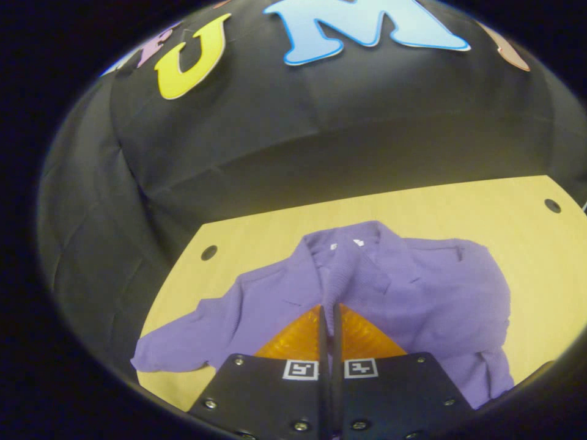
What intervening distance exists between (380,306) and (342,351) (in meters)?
0.14

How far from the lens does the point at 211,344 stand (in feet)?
0.79

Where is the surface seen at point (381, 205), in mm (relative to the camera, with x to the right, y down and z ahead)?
(182, -37, 378)

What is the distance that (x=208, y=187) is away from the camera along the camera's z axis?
554 millimetres

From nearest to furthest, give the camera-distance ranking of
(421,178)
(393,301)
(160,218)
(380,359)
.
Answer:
(380,359)
(393,301)
(421,178)
(160,218)

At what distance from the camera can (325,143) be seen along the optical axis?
1.202 ft

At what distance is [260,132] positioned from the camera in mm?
386

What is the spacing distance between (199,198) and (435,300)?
0.67 m

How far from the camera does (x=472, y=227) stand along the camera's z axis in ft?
0.76

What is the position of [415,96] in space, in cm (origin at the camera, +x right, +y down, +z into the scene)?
(20.5, -26.2, 23.8)

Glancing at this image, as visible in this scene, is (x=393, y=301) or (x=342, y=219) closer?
(x=393, y=301)

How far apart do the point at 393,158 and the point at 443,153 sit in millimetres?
115

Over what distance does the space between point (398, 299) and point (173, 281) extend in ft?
1.73

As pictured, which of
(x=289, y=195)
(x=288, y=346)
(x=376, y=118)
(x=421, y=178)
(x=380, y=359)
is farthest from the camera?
(x=289, y=195)

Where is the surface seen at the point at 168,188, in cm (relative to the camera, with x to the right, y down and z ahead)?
(-46.7, -13.0, 60.9)

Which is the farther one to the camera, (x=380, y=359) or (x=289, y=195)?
(x=289, y=195)

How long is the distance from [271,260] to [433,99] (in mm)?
474

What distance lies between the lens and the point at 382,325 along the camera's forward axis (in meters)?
0.17

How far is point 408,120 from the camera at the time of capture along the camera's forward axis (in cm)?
27.8

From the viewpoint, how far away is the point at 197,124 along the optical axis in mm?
412

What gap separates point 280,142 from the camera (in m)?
0.39

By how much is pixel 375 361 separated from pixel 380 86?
16.06 inches

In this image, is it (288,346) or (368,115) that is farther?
(368,115)
